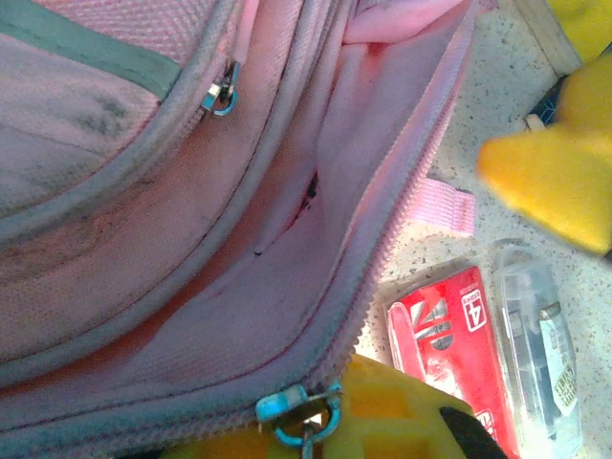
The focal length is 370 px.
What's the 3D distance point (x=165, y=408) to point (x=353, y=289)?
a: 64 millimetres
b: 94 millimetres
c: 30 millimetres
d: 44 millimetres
d
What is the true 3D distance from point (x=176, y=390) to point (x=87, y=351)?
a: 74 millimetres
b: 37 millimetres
a
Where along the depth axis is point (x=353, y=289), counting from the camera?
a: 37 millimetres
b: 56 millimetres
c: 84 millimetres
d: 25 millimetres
c
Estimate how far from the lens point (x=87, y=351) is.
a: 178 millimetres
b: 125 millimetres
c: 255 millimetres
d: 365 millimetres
b
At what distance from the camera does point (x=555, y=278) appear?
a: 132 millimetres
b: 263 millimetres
b
